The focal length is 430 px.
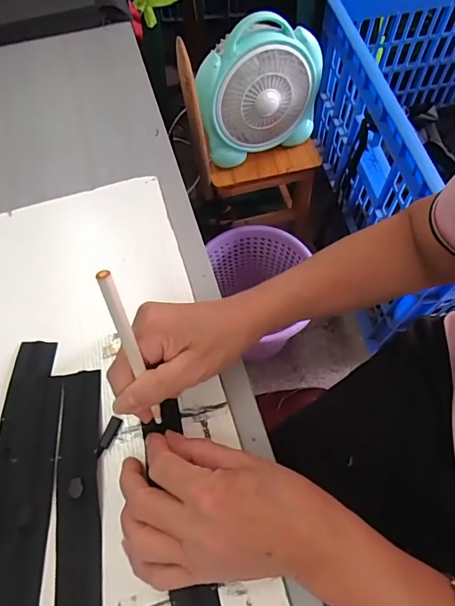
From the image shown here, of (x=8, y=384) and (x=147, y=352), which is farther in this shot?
(x=8, y=384)

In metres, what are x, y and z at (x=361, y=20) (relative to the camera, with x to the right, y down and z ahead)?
(0.277, -0.584, 0.859)

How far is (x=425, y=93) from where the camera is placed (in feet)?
3.473

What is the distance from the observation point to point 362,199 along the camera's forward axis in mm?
902

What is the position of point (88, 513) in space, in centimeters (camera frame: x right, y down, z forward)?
(-9.7, 14.7, 30.9)

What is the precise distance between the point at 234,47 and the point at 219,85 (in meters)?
0.062

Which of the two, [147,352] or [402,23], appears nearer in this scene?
[147,352]

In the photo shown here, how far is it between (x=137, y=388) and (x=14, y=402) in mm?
119

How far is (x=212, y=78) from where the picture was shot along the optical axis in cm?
68.2

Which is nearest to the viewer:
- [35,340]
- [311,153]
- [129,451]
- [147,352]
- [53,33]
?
[147,352]

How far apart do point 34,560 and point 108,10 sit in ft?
1.980

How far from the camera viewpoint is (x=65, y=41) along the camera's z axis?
1.779ft

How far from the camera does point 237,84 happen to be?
0.716 metres

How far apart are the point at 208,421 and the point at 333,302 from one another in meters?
0.147

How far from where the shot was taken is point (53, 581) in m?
0.298

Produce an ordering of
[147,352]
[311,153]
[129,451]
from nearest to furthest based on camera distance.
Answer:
[147,352]
[129,451]
[311,153]

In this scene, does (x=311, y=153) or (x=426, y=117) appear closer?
(x=311, y=153)

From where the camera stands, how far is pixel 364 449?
1.628ft

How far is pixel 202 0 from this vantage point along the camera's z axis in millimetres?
1388

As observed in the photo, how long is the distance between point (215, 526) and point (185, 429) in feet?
0.306

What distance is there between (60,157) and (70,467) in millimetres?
345

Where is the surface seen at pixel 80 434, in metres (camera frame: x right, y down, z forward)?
(-0.112, 0.100, 0.337)

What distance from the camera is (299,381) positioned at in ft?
3.572
